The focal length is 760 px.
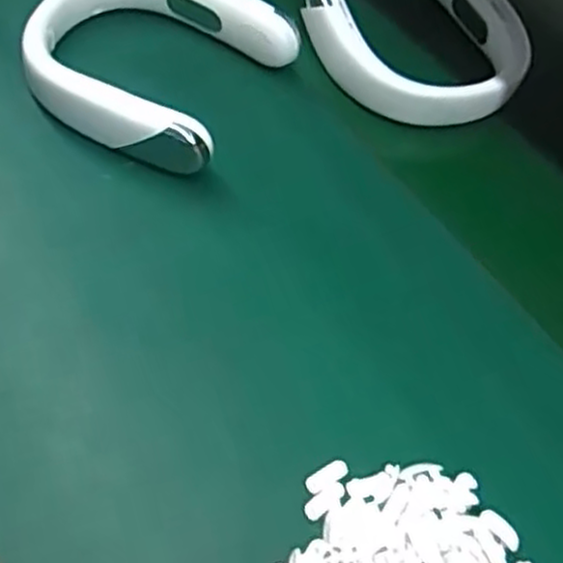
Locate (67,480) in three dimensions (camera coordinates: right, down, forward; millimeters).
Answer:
(-131, 121, 474)

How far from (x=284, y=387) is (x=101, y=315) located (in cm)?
13.4

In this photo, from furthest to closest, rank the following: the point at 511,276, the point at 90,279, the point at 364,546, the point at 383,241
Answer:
the point at 511,276
the point at 383,241
the point at 90,279
the point at 364,546

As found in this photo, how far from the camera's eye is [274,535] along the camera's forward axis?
1.507 ft

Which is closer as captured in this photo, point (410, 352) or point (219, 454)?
point (219, 454)

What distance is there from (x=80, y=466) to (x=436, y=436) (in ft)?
0.733

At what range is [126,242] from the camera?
55.9cm

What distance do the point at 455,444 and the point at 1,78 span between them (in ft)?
1.455

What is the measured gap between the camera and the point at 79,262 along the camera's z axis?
0.546 metres

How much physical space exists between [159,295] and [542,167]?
0.345m

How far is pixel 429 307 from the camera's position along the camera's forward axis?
0.567 m

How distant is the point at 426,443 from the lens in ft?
1.647

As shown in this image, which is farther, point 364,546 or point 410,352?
point 410,352

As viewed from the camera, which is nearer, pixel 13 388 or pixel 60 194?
pixel 13 388

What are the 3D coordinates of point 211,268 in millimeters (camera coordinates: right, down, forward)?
(-52, -10, 555)

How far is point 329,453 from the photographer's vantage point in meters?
0.490

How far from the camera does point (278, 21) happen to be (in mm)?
634

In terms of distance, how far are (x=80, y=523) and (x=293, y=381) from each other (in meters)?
0.158

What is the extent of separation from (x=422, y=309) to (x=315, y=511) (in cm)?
17.0

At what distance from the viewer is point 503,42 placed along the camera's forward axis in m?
0.681

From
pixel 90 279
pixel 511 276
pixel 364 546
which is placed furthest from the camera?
pixel 511 276

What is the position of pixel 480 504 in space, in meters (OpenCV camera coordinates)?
(0.117, 0.131, 0.482)

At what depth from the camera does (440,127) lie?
69.1 cm
